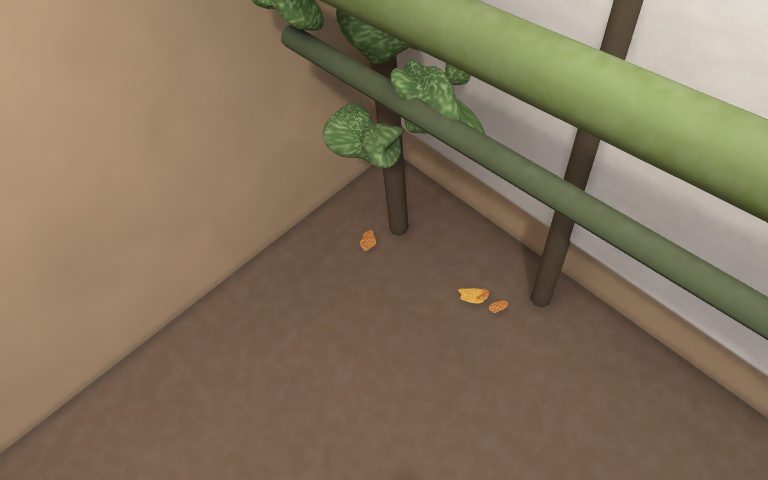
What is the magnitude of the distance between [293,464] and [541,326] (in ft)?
2.879

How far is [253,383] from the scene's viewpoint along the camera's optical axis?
6.372 ft

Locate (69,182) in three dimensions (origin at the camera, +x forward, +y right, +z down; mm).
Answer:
(1517, -783, -143)

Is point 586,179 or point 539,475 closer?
point 586,179

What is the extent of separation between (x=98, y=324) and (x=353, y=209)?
95.1cm

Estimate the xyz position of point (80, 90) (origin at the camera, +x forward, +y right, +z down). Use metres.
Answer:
(1.400, -0.698, -0.344)

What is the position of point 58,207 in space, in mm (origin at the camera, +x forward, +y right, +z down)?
(1535, -821, -82)

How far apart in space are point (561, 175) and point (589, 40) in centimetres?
40.5

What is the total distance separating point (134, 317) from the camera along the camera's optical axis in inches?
77.24

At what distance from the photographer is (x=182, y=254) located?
1950mm

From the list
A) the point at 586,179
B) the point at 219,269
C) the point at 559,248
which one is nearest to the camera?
the point at 586,179

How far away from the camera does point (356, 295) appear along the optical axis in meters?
2.088

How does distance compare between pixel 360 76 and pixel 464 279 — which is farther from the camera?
pixel 464 279

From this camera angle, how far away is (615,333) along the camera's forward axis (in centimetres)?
192.1

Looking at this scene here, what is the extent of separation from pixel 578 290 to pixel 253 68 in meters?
1.241

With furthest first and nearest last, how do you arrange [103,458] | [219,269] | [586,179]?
1. [219,269]
2. [103,458]
3. [586,179]

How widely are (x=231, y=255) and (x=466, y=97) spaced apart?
1004mm

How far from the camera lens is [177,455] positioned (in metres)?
1.835

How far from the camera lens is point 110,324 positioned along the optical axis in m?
1.904

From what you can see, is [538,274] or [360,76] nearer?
[360,76]

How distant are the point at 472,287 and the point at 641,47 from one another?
1090 millimetres

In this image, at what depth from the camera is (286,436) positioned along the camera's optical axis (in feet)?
6.023

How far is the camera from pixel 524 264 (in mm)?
2094
